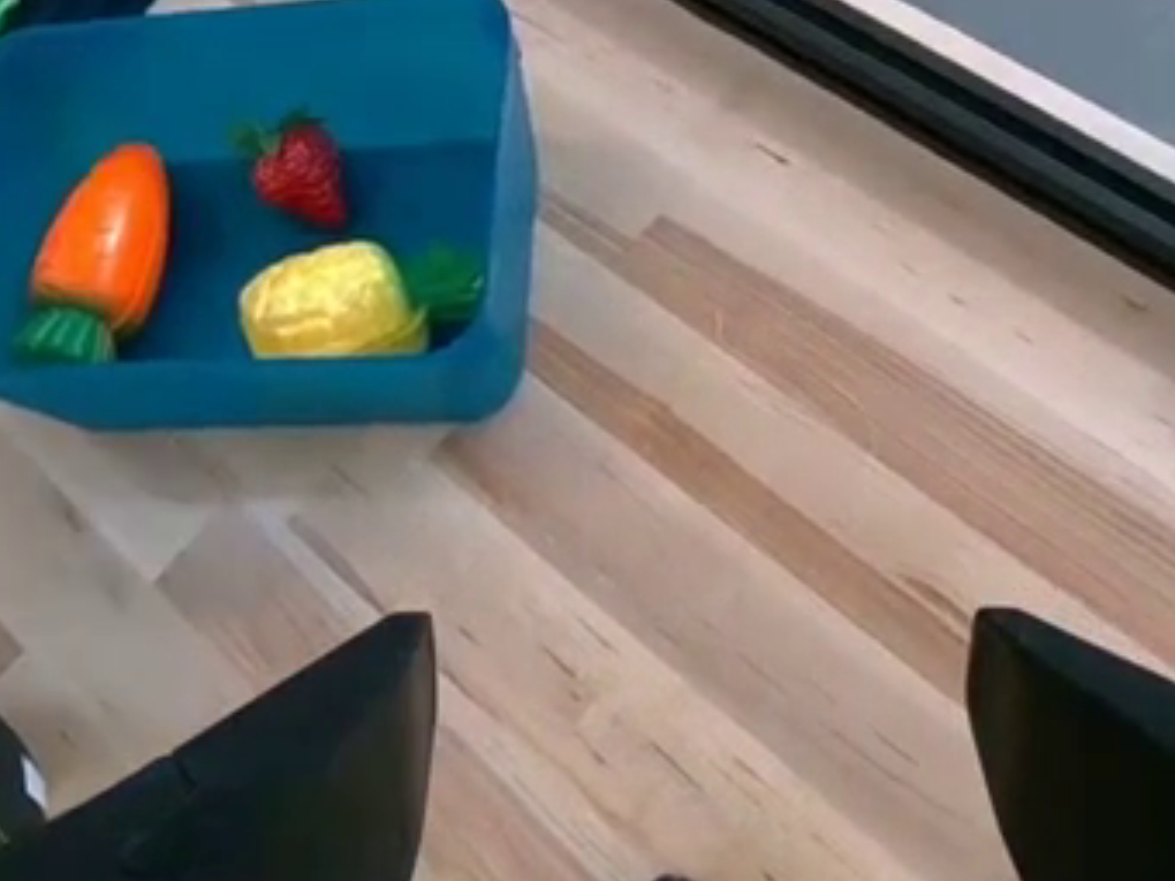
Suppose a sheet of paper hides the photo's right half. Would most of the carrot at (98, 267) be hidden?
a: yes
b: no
b
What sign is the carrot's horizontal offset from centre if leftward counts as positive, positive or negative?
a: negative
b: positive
b
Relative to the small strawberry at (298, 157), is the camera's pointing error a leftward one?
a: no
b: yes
a
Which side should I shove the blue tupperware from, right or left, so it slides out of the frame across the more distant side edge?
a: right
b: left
b
